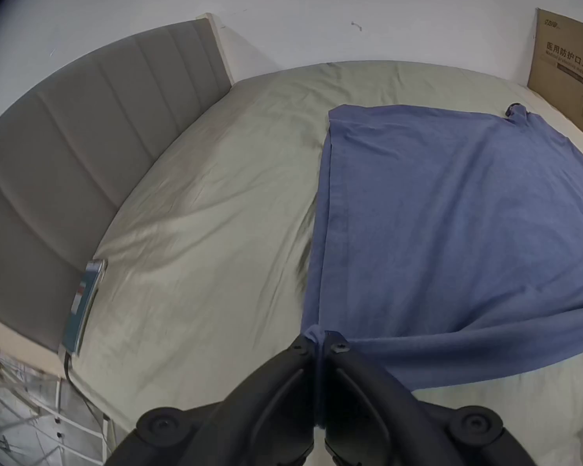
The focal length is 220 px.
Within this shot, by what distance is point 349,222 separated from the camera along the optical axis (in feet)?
0.71

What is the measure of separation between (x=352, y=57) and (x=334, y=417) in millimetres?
1095

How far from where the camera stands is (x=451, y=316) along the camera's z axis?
0.444 feet

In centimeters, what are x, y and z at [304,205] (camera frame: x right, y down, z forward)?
(1.4, -3.2, 25.1)

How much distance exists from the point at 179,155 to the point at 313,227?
0.40 m

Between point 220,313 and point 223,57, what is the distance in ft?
3.47

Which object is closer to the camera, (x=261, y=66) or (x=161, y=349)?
(x=161, y=349)

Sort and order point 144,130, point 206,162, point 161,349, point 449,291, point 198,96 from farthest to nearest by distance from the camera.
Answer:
1. point 198,96
2. point 144,130
3. point 206,162
4. point 161,349
5. point 449,291

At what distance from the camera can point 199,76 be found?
2.050 ft

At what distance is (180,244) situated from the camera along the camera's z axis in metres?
0.26

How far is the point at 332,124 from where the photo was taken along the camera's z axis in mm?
348

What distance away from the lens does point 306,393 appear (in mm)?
76

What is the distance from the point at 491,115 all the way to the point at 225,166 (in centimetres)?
56.8

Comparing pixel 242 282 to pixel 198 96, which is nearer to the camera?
pixel 242 282

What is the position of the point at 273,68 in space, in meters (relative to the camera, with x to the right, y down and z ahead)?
(-0.102, -0.738, 0.831)

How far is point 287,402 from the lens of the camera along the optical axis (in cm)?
6.3

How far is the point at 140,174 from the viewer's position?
455mm

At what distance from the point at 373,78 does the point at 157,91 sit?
60.9 centimetres

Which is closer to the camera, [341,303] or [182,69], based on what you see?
[341,303]

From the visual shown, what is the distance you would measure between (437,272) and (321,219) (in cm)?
12.3

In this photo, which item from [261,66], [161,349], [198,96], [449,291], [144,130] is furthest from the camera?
[261,66]

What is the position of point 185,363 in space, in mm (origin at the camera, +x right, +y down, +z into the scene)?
(-100, 116, 168)

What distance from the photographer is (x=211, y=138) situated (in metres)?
0.46
